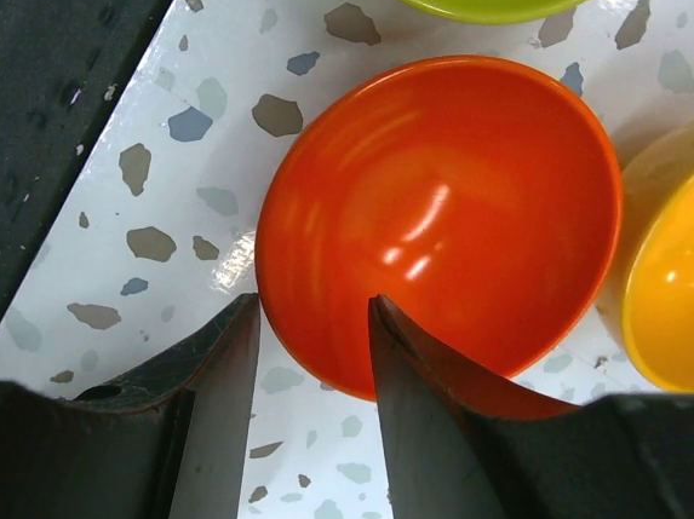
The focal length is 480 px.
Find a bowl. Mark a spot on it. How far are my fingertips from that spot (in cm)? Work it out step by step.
Where the fingertips would meet: pixel (311, 305), depth ≈ 14.9 cm
Bowl: pixel (453, 189), depth ≈ 16.8 cm
Ahead = object depth − fingertip depth = 16.8 − 14.9 = 1.9 cm
Right of the fingertips ≈ 5.0 cm
Down from the fingertips ≈ -3.9 cm
Straight-line distance = √(ahead² + right² + down²) = √(1.9² + 5.0² + (-3.9)²) = 6.6 cm
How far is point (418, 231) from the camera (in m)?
0.17
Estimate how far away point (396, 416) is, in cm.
9.5
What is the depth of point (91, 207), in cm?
17.9
